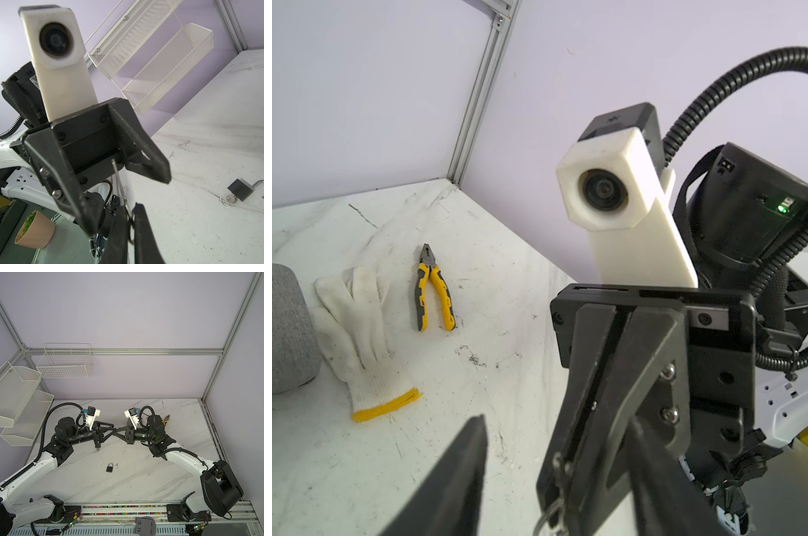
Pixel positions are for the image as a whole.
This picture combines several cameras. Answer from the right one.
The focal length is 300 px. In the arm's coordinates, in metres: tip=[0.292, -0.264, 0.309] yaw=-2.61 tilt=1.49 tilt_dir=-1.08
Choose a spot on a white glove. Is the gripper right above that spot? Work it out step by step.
White glove: at (360, 334)
Where the gripper would land: (543, 455)
Error right in the image ≈ -0.136 m
Error up in the image ≈ 0.221 m
Image right, in the arm's axes = (cos(yaw), sin(yaw)) = (cos(-2.61), sin(-2.61)) = (-0.862, -0.507)
Image up, in the arm's axes = (-sin(yaw), cos(yaw)) = (0.507, -0.862)
Move = error right * image right + error up * image up = -0.136 * (-0.862, -0.507) + 0.221 * (0.507, -0.862) = (0.229, -0.122) m
Goal = tip + move = (0.292, -0.264) + (0.229, -0.122) = (0.521, -0.386) m
Distance to move = sqrt(0.229^2 + (-0.122)^2) = 0.259 m
Lined up (within 0.02 m)? 0.259 >= 0.02, so no
